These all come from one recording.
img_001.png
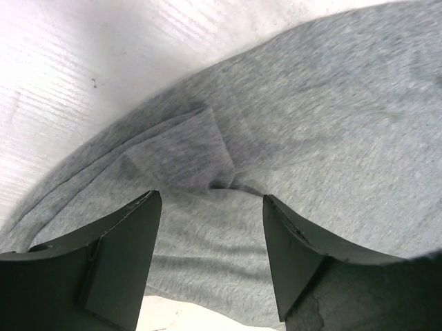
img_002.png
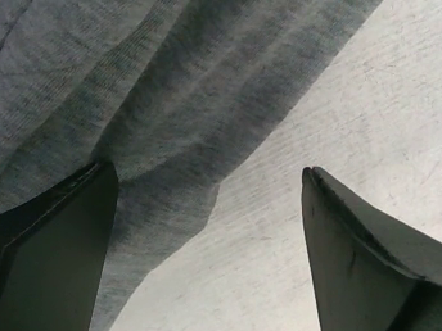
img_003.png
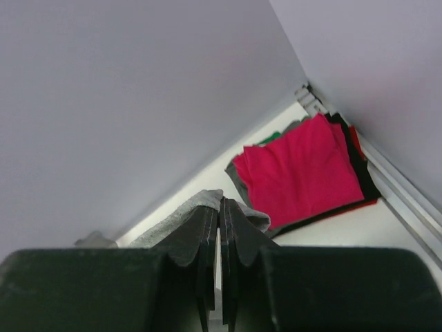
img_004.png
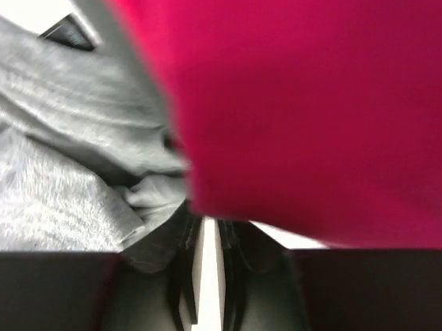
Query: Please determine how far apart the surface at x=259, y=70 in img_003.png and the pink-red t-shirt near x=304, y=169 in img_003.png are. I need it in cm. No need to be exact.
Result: 26 cm
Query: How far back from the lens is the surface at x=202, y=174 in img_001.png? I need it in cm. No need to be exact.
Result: 15 cm
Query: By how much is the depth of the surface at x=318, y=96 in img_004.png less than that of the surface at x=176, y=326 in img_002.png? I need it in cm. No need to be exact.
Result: 11 cm
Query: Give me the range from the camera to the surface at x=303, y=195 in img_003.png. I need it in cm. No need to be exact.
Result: 54 cm
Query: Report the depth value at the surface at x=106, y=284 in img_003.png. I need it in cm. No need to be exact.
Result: 3 cm
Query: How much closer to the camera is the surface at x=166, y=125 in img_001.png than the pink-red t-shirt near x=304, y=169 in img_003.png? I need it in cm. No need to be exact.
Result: 41 cm
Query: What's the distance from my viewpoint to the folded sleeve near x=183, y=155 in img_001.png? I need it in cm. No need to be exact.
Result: 14 cm
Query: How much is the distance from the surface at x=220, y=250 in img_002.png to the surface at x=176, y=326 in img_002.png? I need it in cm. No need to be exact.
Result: 5 cm
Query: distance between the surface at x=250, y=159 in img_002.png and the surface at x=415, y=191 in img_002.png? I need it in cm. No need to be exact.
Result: 9 cm
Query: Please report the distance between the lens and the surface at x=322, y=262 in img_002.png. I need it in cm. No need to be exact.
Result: 12 cm
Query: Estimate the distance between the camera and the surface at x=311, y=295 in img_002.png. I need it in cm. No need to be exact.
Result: 25 cm
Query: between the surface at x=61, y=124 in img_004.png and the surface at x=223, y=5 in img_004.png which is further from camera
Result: the surface at x=61, y=124 in img_004.png
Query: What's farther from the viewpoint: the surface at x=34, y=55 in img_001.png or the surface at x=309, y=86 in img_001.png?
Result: the surface at x=309, y=86 in img_001.png
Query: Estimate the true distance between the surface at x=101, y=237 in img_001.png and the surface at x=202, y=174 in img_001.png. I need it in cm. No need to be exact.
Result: 7 cm
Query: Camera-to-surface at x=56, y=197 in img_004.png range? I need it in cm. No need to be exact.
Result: 19 cm
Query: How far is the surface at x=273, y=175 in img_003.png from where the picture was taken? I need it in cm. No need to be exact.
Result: 60 cm
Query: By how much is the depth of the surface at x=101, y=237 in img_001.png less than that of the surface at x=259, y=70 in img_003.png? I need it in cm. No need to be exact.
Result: 57 cm
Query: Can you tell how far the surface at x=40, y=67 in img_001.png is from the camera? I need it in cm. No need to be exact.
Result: 12 cm
